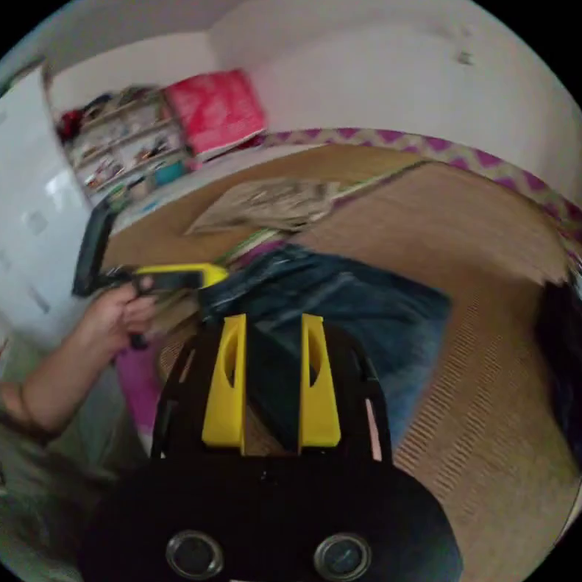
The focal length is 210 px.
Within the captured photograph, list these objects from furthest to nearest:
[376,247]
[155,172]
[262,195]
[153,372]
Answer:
[155,172]
[262,195]
[376,247]
[153,372]

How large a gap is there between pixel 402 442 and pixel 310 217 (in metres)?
0.564

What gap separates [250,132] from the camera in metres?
2.030

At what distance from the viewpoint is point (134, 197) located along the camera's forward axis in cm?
185.7

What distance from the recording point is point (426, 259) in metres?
0.442

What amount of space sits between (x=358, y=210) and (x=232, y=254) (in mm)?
419

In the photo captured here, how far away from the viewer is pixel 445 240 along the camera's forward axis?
0.490 m

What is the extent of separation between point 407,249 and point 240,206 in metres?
0.534

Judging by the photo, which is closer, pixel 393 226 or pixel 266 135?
pixel 393 226

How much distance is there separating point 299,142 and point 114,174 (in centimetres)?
210.5

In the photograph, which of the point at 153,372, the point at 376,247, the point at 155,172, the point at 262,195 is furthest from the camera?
the point at 155,172

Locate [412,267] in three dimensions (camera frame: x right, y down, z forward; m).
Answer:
(0.273, -0.058, 0.429)

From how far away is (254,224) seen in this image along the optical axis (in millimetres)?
604

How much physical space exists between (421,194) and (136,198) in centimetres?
265.1

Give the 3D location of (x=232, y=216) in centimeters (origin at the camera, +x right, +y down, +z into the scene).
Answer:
(-18.0, -23.9, 62.8)

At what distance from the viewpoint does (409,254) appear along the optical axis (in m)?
0.459

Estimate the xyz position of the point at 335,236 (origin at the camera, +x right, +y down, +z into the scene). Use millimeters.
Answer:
(117, -145, 541)

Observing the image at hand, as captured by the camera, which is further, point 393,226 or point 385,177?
point 385,177

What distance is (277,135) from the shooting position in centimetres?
207.7

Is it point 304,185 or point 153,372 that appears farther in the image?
point 304,185

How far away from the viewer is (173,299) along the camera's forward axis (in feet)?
1.467

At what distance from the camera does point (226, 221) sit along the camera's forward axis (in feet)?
2.057

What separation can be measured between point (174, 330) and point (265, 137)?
2.670m
